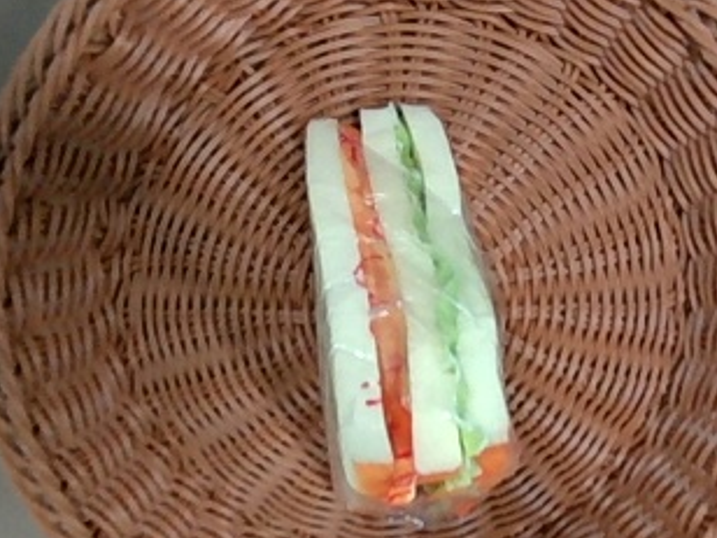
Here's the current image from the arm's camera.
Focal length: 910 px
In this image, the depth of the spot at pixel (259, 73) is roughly 34.2 centimeters.
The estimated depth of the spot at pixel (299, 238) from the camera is 34.5 centimeters.
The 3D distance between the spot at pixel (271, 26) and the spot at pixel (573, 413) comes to 18.4 centimeters.
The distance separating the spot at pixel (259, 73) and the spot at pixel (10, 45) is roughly 9.7 centimeters.
